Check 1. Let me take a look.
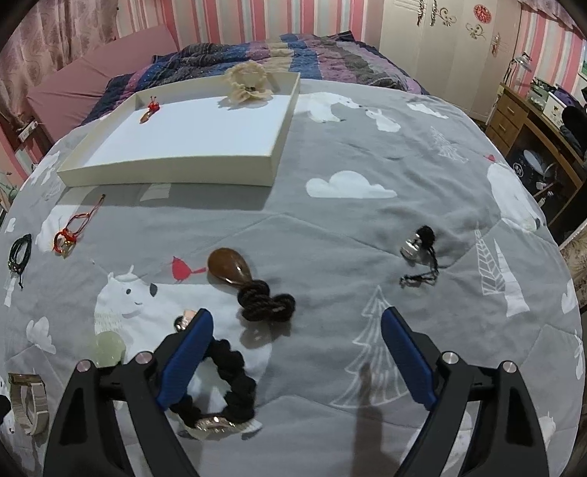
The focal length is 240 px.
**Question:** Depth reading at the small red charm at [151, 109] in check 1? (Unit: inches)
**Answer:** 12.4 inches

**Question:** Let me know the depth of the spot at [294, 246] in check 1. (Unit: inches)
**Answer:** 6.8 inches

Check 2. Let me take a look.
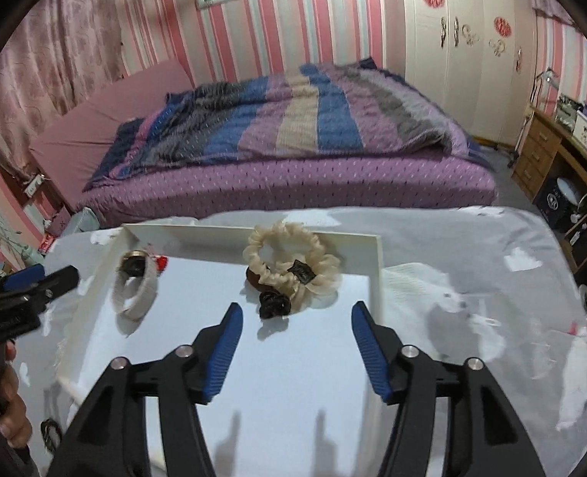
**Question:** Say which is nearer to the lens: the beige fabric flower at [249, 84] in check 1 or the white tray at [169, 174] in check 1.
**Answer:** The white tray

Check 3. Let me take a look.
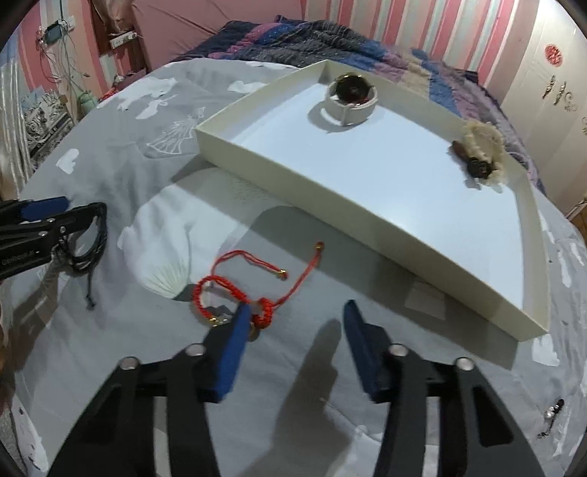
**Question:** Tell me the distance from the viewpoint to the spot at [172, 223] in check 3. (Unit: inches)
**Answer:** 6.1 inches

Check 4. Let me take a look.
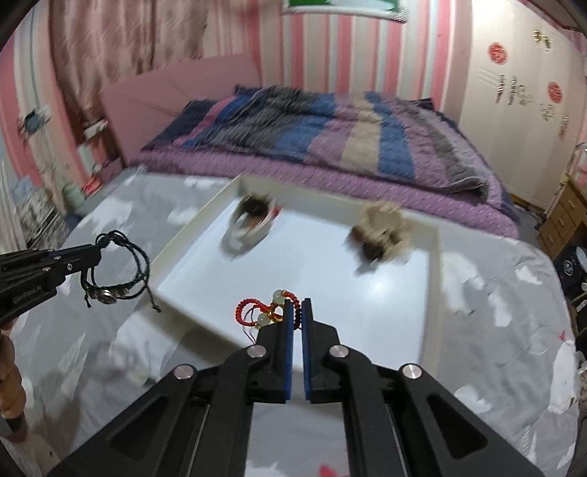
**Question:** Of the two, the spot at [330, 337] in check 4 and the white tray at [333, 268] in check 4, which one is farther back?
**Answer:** The white tray at [333, 268] in check 4

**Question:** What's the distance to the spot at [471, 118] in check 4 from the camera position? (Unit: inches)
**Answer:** 58.0 inches

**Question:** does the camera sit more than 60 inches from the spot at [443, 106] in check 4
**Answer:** Yes

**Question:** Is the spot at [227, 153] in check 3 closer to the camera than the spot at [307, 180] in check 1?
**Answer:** Yes

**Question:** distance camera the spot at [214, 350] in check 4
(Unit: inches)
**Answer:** 8.6 inches

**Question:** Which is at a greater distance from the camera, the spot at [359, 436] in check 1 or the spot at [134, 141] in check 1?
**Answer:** The spot at [134, 141] in check 1

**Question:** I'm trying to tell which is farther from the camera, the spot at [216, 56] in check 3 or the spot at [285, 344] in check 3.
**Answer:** The spot at [216, 56] in check 3

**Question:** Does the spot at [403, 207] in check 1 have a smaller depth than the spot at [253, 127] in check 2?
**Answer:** Yes

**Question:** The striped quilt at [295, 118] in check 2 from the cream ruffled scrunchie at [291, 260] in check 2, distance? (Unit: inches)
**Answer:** 37.5 inches

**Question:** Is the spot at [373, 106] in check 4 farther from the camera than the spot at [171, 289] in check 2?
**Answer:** Yes

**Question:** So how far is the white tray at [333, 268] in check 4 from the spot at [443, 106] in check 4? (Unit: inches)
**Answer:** 109.2 inches

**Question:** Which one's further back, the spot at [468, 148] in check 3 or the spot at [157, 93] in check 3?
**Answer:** The spot at [157, 93] in check 3

